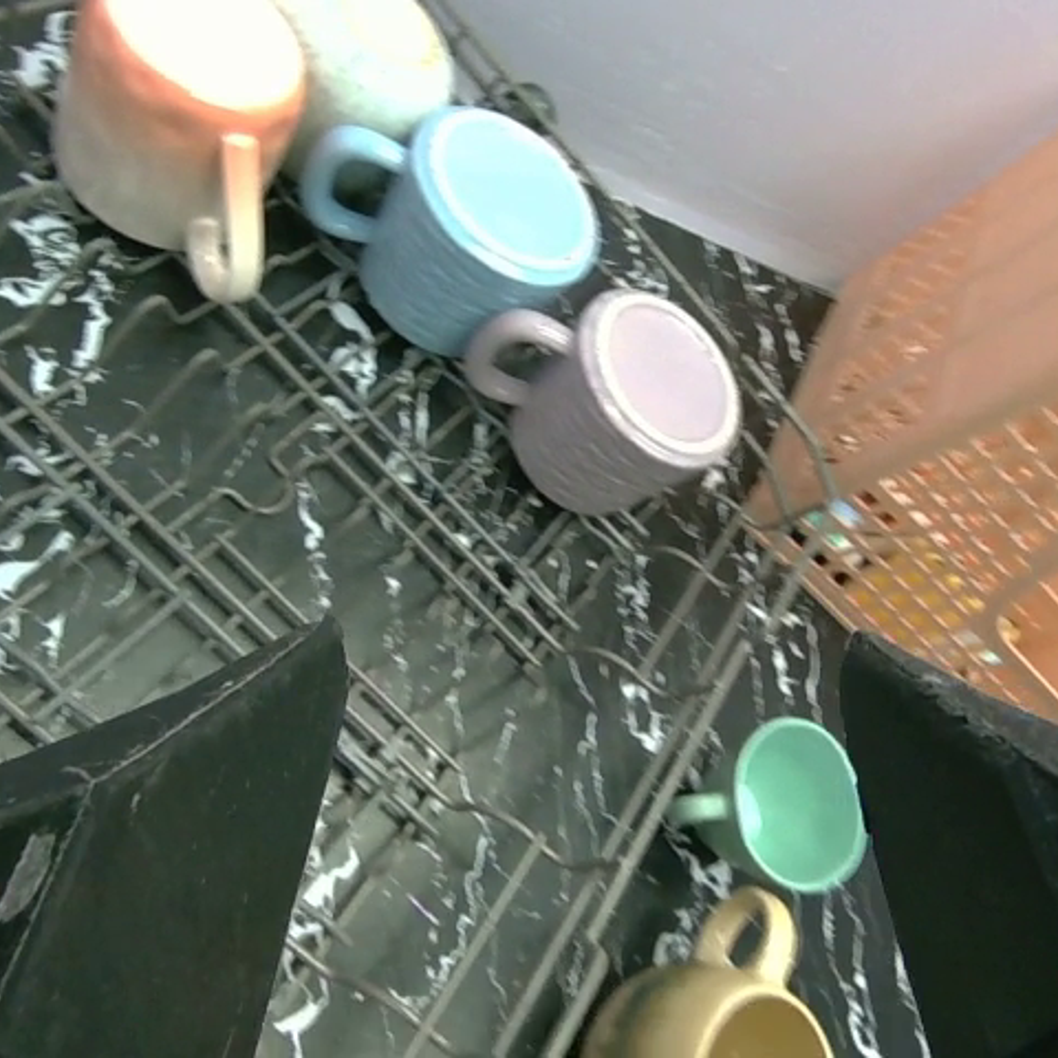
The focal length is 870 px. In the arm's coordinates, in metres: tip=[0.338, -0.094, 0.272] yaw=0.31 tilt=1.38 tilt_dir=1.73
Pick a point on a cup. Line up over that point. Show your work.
Cup: pixel (631, 408)
Going straight down, the gripper lands at: (200, 811)
Gap right in the image ≈ 0.134 m
Gap up in the image ≈ 0.188 m
Image right, in the arm's axes = (cos(yaw), sin(yaw)) = (cos(0.31), sin(0.31)) = (0.952, 0.305)
Image up, in the arm's axes = (-sin(yaw), cos(yaw)) = (-0.305, 0.952)
Move = gap right × image right + gap up × image up = 0.134 × (0.952, 0.305) + 0.188 × (-0.305, 0.952) = (0.070, 0.220) m
New position = tip + move = (0.338, -0.094) + (0.070, 0.220) = (0.408, 0.126) m
Length of the move = √(0.070² + 0.220²) = 0.231 m
Lined up before moving (within 0.02 m)? 0.231 ≥ 0.02, so no
